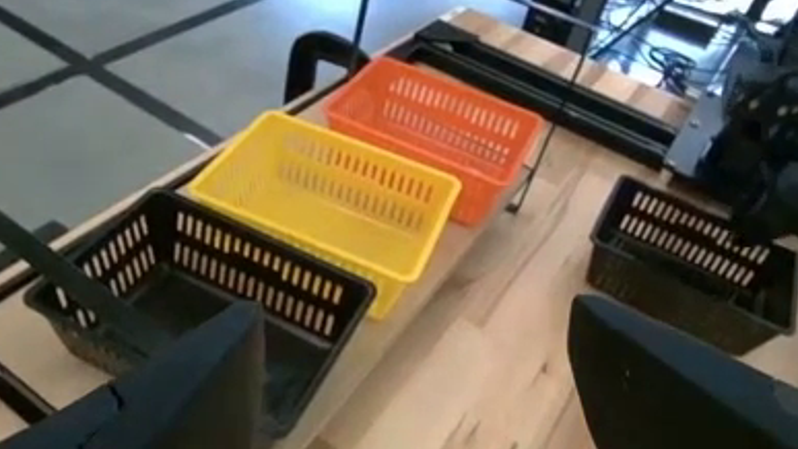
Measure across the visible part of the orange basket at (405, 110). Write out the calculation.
Physical size ≈ 15.4 cm
Opposite edges: (364, 68), (512, 181)
Size in pixels = √((512 - 364)² + (181 - 68)²) = 186 px
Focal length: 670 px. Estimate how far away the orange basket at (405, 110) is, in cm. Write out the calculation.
Distance = focal length × physical size / size in pixels = 670 × 15.4 / 186 = 55.5 cm
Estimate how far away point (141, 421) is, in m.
0.065
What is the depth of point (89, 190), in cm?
179.0
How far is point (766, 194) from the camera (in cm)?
50.0
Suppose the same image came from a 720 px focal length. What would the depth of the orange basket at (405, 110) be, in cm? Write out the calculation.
Distance = focal length × physical size / size in pixels = 720 × 15.4 / 186 = 59.6 cm
